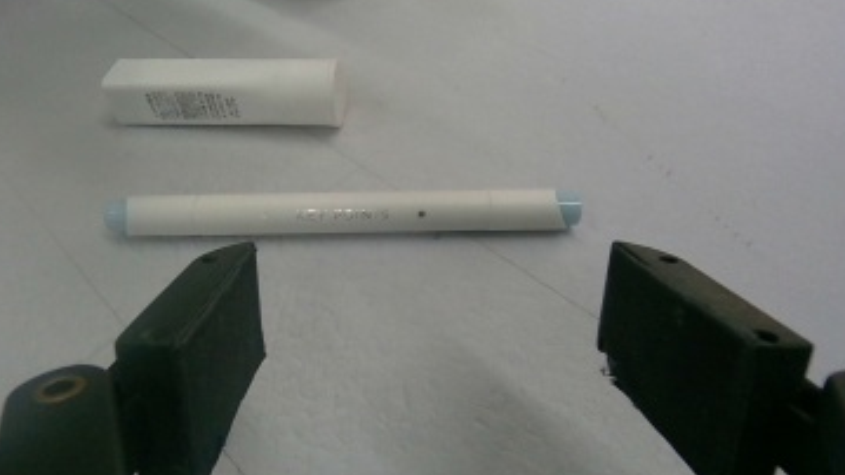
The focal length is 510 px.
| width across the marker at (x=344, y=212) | 12 mm |
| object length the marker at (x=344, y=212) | 144 mm |
